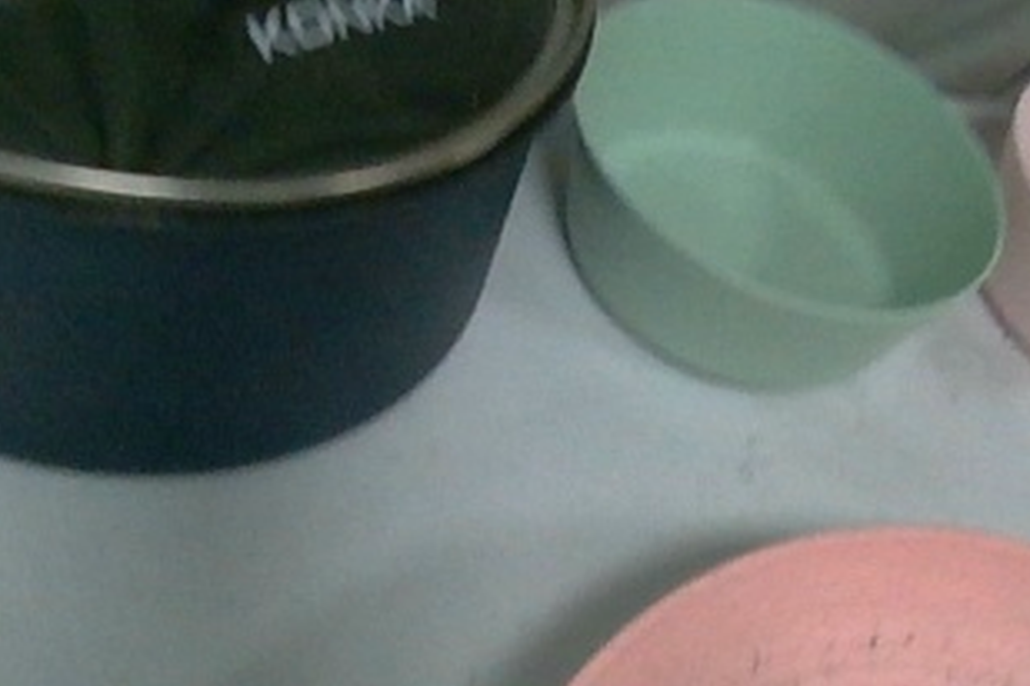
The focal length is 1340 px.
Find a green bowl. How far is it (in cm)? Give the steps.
Location: (785, 204)
Edge pixels: (582, 134), (987, 269)
Size in pixels = sqrt((987 - 582)^2 + (269 - 134)^2) = 427 px
True size ≈ 11.8 cm
Depth = focal length * true size / size in pixels = 1340 * 11.8 / 427 = 37.0 cm
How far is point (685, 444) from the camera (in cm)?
33.1
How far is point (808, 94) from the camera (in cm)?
39.5
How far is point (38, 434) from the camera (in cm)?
25.6
